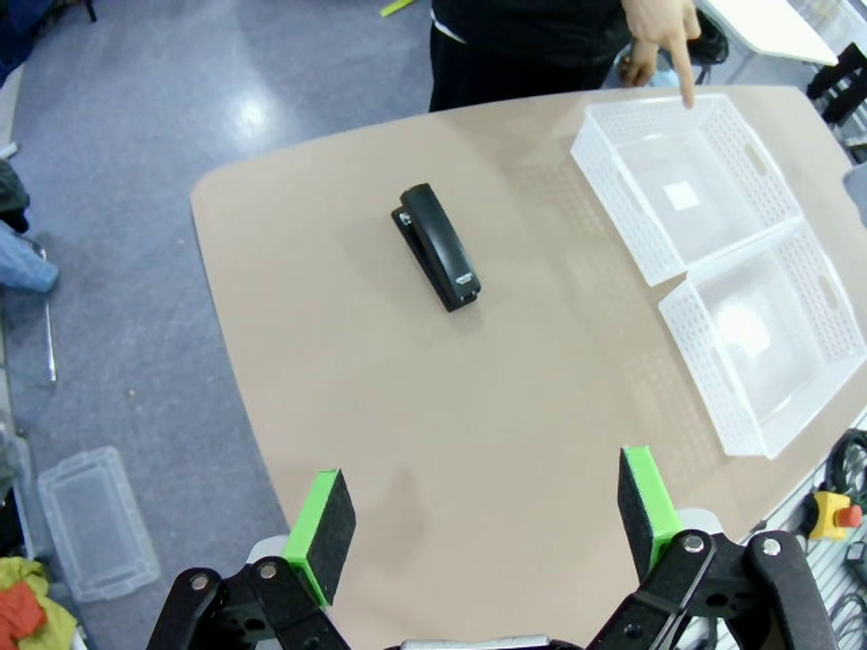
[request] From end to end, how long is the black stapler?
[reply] 4.7 inches.
